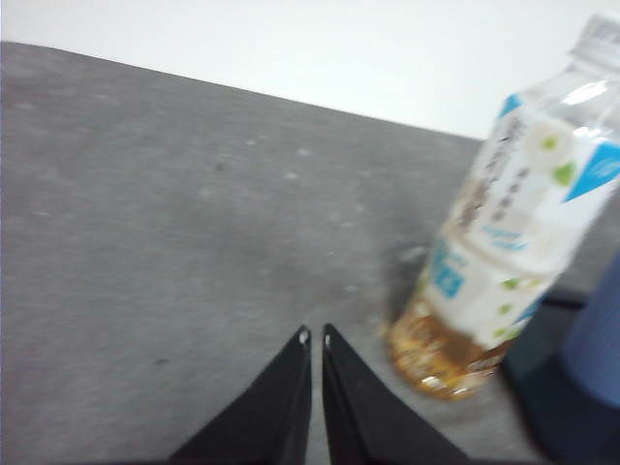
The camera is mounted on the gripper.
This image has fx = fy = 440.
Q: From this vantage point, how far off is the pale bottle near (513,223), in cm? No need to be exact. Spell it out.
A: Twenty centimetres.
Q: How much distance separates the camera from pixel (394,240), in cm? No need to be exact. Spell it out.
A: Forty-two centimetres.
Q: Taking 39 centimetres as the threshold, is pixel (601,101) beyond it from the camera?
A: No.
Q: Range to pixel (313,378), in cm? No need to be exact. Spell it out.
A: Twenty-six centimetres.
Q: Any idea how far pixel (394,240) is from pixel (601,101), in cm? No need to be exact. Spell it out.
A: Twenty-five centimetres.
Q: How far does the pale bottle near (513,223) sit from pixel (89,288), in cm? No need to be exact. Spell it out.
A: Twenty-five centimetres.
